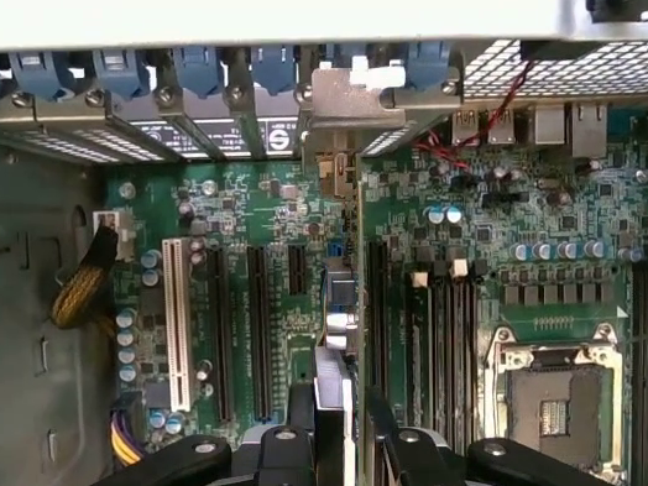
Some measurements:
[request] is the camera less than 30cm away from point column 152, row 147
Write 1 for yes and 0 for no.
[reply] 1
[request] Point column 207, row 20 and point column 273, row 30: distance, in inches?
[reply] Around 0.5in.
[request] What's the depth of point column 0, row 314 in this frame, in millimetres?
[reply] Around 160mm.
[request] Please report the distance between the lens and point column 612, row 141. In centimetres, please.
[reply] Around 26.1cm.
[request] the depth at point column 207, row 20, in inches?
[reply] Around 3.8in.
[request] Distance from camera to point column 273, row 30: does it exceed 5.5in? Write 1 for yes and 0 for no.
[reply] 0
